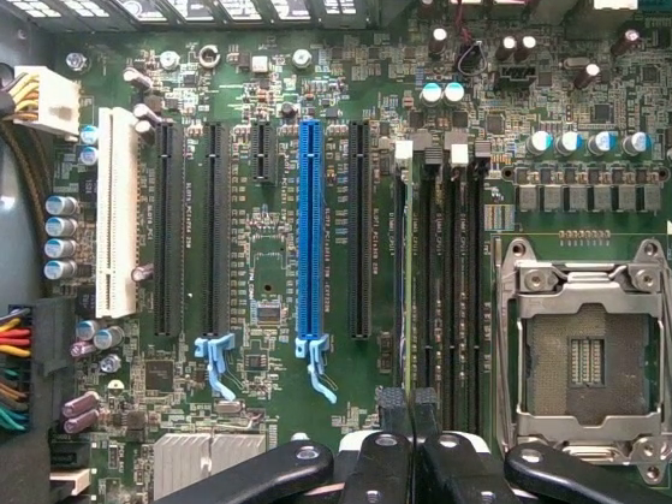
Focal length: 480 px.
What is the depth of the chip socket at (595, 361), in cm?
20.3
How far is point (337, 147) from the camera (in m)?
0.206
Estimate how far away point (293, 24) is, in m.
0.204
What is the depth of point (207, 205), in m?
0.203
